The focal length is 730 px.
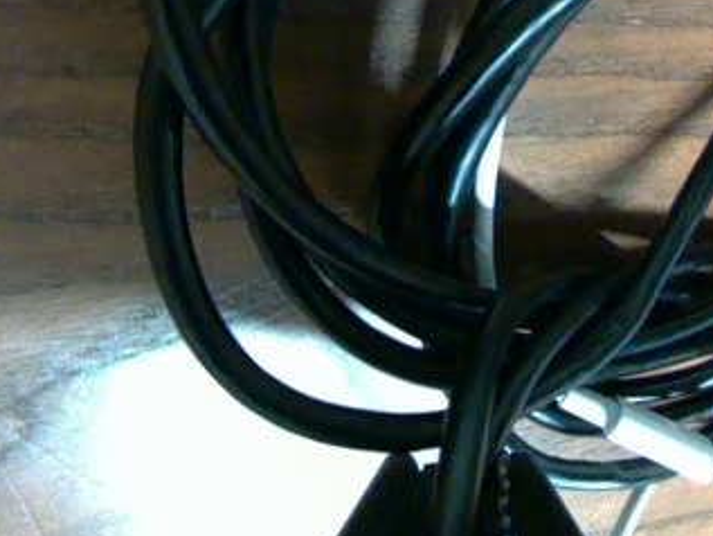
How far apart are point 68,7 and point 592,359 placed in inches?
2.96

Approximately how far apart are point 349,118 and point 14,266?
44mm

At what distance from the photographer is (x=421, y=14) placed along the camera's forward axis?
9.0 centimetres

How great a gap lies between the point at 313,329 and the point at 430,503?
35mm

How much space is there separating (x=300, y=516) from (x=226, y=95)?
7.7 cm

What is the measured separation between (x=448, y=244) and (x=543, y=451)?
53mm

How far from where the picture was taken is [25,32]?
82 mm

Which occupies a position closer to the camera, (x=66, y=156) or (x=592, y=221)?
(x=66, y=156)

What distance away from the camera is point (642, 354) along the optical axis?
10.6 cm

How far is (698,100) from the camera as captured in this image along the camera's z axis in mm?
105

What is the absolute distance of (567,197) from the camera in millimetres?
108

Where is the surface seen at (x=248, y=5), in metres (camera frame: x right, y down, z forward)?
(-0.011, -0.028, 0.080)

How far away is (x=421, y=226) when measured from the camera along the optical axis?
95 millimetres

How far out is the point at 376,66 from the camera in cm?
9.2

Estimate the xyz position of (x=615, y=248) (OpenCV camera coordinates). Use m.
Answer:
(0.042, -0.003, 0.115)

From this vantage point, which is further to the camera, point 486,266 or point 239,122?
point 486,266

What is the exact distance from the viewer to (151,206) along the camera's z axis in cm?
8.6

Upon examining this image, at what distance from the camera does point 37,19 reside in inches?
3.21

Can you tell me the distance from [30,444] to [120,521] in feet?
0.065

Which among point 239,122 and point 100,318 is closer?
point 239,122

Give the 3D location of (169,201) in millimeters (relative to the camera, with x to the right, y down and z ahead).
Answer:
(-21, -8, 86)
